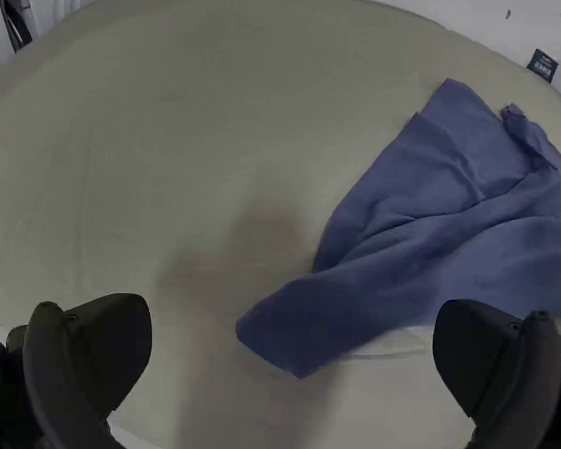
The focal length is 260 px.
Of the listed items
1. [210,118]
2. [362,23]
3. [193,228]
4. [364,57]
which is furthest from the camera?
[362,23]

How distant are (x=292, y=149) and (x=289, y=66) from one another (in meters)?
0.165

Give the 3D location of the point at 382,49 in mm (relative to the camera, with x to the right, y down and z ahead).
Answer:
(192, -324, 386)

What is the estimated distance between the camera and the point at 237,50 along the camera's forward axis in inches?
12.64

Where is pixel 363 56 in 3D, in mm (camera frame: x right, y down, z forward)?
(138, -277, 355)

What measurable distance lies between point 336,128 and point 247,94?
0.110 meters

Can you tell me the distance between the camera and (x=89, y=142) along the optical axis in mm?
213

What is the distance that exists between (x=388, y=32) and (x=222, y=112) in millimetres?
497

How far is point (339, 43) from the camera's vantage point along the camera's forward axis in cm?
37.1

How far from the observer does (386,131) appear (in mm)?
260

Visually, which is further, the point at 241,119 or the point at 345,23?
the point at 345,23

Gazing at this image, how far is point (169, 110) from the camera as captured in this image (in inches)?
9.65

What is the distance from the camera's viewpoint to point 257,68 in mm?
298

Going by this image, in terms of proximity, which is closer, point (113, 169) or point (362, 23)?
point (113, 169)

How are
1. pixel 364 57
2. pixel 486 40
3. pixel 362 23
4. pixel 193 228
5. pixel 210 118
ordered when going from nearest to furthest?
pixel 193 228, pixel 210 118, pixel 364 57, pixel 362 23, pixel 486 40

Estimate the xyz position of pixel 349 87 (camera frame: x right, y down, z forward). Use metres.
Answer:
(0.090, -0.176, 0.297)

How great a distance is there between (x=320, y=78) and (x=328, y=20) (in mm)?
290

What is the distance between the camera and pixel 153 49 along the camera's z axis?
12.18 inches

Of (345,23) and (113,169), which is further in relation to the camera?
(345,23)

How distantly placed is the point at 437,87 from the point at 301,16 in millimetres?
333

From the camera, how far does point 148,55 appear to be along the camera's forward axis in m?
0.299

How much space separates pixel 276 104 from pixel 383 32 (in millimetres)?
432

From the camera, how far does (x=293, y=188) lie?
0.211 meters
